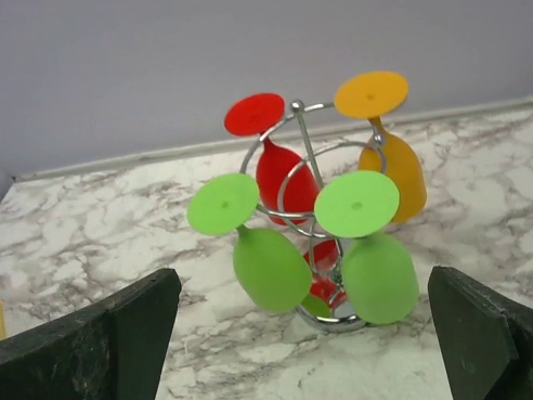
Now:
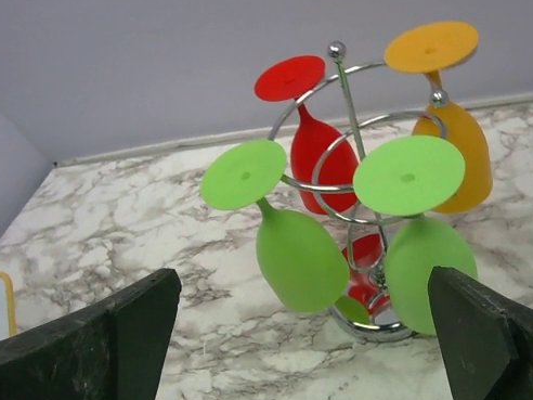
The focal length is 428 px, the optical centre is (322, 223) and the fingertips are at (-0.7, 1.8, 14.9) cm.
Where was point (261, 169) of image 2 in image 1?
[238, 199]
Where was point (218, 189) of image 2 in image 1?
[202, 216]
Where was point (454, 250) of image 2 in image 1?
[396, 257]
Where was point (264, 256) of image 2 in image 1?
[241, 268]
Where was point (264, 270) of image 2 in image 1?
[241, 280]
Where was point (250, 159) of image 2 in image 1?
[227, 190]
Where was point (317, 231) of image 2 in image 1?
[285, 245]
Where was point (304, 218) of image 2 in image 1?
[273, 234]
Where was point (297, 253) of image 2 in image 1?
[269, 264]
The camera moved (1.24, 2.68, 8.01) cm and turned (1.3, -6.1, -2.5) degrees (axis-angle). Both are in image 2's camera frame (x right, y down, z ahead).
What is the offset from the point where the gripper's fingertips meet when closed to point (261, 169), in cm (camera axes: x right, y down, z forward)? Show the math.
Same point in image 1: (238, 199)
Lens distortion: small
Corrected for the turn = (238, 199) rotated by (-1.3, 6.1, 2.5) degrees = (285, 206)
Disparity in y = 206 − 169 = 37 px
Pixels from centre = 206 − 223 = -17 px
Depth = (focal length × move down − pixels from centre × move ahead) / disparity = (428 × 2.68 − (-17) × 8.01) / 37 = (1147.04 − (-136.17)) / 37 = 1283.21 / 37 = 34.7 cm
Right of the camera = (x − centre x) × depth / focal length = (261 − 322) × 34.7 / 428 = -4.9 cm
Down from the camera = (y − centre y) × depth / focal length = (169 − 223) × 34.7 / 428 = -4.4 cm
Offset = (right, down, depth) − fingertips = (-4.9, -4.4, 34.7) − (-0.7, 1.8, 14.9) = (-4.2, -6.2, 19.8) cm
Between the fingers? no
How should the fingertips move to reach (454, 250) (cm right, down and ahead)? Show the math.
Same point in image 1: (396, 257)
Lens distortion: small
Corrected for the turn = (396, 257) rotated by (-1.3, 6.1, 2.5) degrees = (442, 272)
Disparity in y = 272 − 250 = 22 px
Pixels from centre = 272 − 223 = 49 px
Depth = (focal length × move down − pixels from centre × move ahead) / disparity = (428 × 2.68 − 49 × 8.01) / 22 = (1147.04 − 392.49) / 22 = 754.55 / 22 = 34.3 cm
Right of the camera = (x − centre x) × depth / focal length = (454 − 322) × 34.3 / 428 = 10.6 cm
Down from the camera = (y − centre y) × depth / focal length = (250 − 223) × 34.3 / 428 = 2.2 cm
Offset = (right, down, depth) − fingertips = (10.6, 2.2, 34.3) − (-0.7, 1.8, 14.9) = (11.3, 0.4, 19.4) cm
Between the fingers? no
